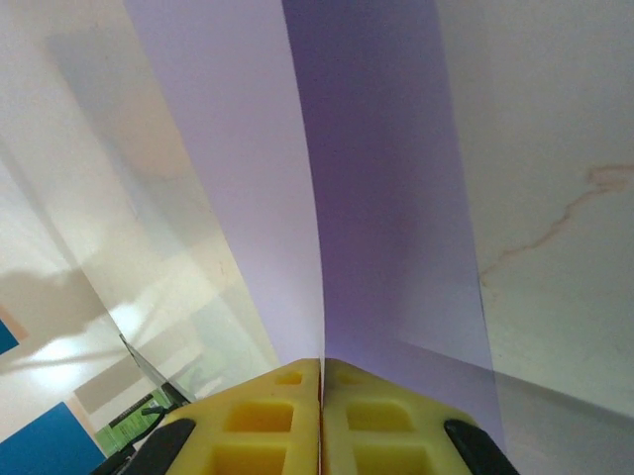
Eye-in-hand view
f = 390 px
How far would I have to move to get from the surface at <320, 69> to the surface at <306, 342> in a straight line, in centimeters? Estimated: 10.1 cm.
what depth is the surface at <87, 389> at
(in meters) Approximately 0.679 m.
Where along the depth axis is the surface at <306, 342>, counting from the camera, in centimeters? That's 14.8 cm.
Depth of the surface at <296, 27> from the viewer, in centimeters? It's 7.8 cm away.
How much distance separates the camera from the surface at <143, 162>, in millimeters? The depth is 180 mm.
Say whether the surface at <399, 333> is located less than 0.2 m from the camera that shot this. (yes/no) Yes
